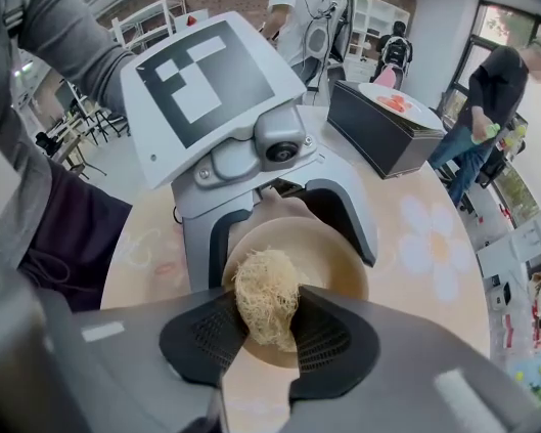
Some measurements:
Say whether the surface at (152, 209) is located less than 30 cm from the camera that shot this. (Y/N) Y
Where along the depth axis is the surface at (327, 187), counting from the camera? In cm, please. It's roughly 12 cm from the lens.
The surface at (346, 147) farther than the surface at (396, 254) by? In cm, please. My estimate is 10 cm.
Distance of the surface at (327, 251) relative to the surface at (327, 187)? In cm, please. 6 cm
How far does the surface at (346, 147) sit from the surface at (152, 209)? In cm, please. About 35 cm.
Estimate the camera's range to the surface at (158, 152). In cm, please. It's roughly 7 cm from the lens.
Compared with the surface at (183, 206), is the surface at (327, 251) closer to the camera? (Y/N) N
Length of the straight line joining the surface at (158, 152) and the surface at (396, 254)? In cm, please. Around 26 cm.
